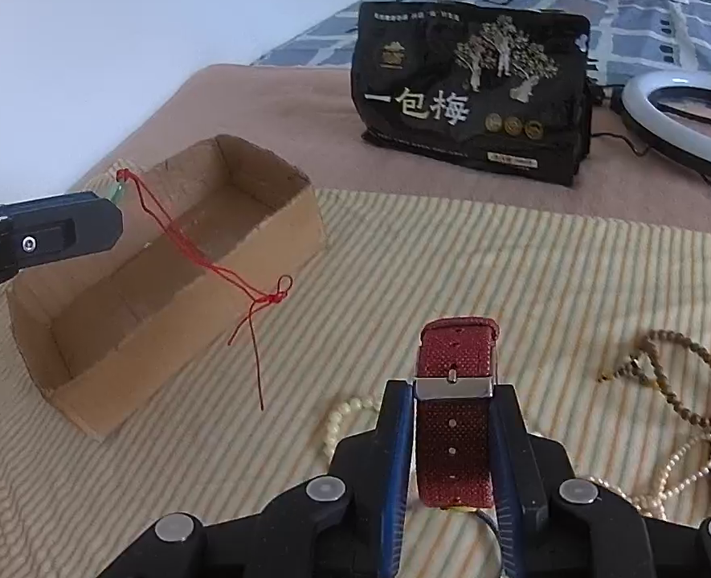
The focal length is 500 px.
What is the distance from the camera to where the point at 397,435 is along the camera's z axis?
9.8cm

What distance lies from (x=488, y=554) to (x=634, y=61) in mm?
705

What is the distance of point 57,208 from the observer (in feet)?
0.49

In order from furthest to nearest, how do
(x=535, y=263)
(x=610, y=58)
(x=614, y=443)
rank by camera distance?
(x=610, y=58) → (x=535, y=263) → (x=614, y=443)

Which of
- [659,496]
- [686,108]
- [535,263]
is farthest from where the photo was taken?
[686,108]

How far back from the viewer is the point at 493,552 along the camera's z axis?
226 millimetres

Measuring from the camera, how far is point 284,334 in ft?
1.16

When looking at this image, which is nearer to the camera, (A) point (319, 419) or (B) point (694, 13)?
(A) point (319, 419)

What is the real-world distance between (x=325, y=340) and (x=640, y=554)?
0.957ft

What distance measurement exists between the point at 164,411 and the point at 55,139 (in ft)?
1.56

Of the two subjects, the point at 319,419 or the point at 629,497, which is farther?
the point at 319,419

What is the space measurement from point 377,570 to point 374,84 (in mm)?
467

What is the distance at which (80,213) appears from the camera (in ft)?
0.51

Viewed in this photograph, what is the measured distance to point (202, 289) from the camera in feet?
1.07

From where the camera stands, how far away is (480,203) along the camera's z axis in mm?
399

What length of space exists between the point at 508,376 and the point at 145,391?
9.91 inches

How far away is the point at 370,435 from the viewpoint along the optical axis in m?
0.10

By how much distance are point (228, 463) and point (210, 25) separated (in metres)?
0.73

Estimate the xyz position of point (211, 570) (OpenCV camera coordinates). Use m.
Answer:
(-0.026, 0.047, 0.071)

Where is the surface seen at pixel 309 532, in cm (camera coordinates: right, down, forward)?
(-0.9, 3.9, 7.2)

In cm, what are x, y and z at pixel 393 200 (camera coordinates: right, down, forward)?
(3.2, -7.7, 43.0)

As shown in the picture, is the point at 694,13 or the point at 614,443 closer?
the point at 614,443

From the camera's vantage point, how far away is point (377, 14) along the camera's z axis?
434 millimetres
